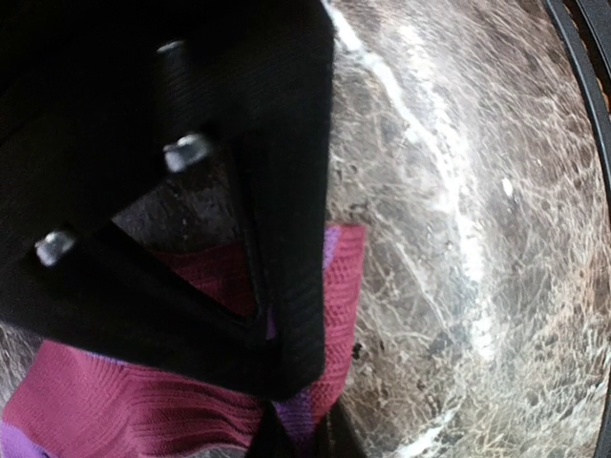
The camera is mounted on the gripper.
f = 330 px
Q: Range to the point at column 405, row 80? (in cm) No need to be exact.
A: About 9 centimeters from the camera.
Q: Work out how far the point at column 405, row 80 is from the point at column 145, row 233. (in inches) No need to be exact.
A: roughly 4 inches
